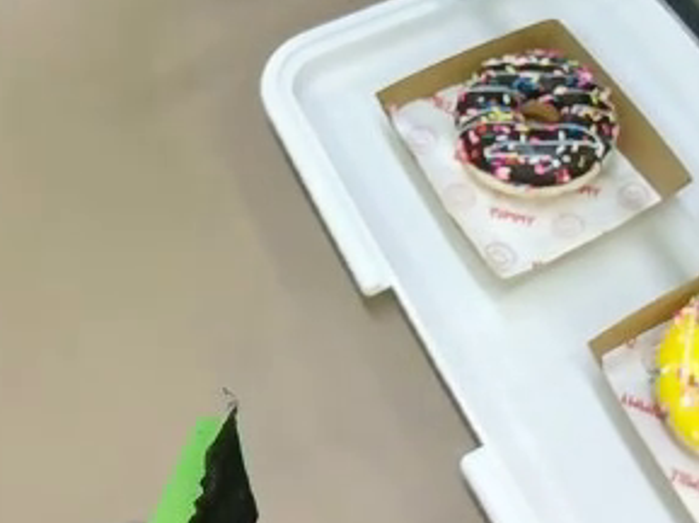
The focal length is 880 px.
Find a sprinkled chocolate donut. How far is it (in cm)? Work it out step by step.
Pixel: (533, 112)
Endpoints: (455, 123), (615, 123)
Size in pixels = 615 − 455 = 160 px
True size ≈ 9.0 cm
Distance = focal length × true size / size in pixels = 880 × 9.0 / 160 = 49.5 cm
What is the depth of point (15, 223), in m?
0.487
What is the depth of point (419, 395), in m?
0.445
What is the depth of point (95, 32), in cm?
56.7
